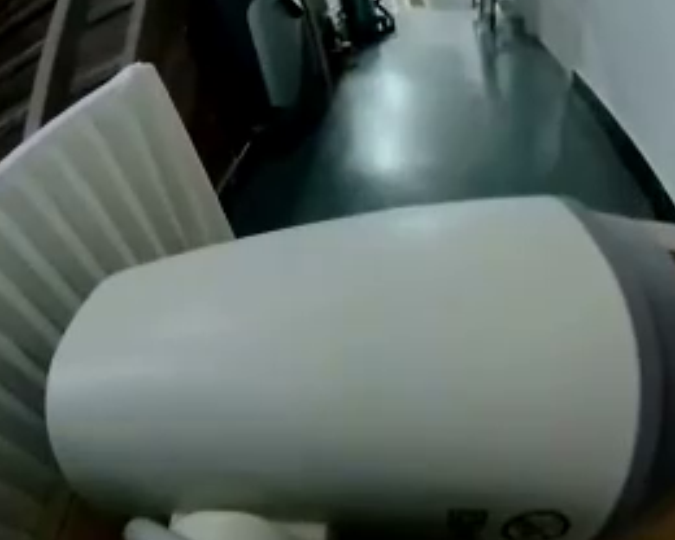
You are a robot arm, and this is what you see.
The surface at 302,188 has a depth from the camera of 1.57 m.
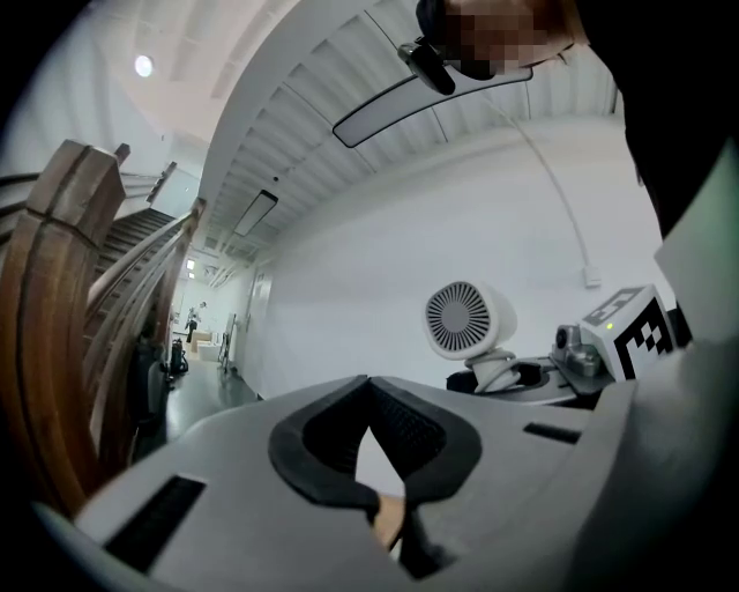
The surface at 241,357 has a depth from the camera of 2.96 m.
